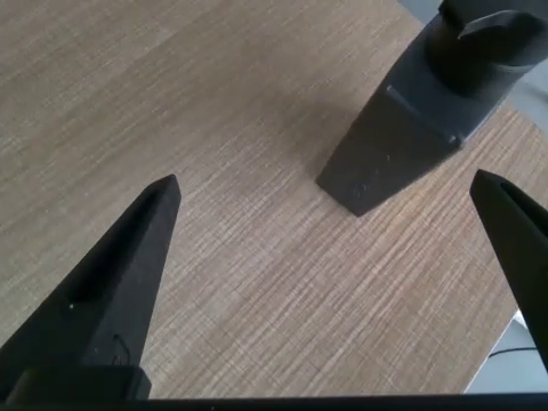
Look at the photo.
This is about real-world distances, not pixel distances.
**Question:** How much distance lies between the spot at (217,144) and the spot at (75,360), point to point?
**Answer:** 16.4 cm

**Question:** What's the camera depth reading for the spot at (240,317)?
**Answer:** 19.3 cm

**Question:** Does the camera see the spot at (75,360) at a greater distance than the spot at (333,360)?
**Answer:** Nope

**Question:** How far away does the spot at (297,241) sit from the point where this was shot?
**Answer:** 20.7 cm

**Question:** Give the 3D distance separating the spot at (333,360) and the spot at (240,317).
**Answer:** 5.3 cm

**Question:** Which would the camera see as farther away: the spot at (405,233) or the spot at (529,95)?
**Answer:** The spot at (529,95)

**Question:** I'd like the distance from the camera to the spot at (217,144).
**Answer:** 21.8 cm

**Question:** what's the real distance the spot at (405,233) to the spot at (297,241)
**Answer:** 6.5 cm

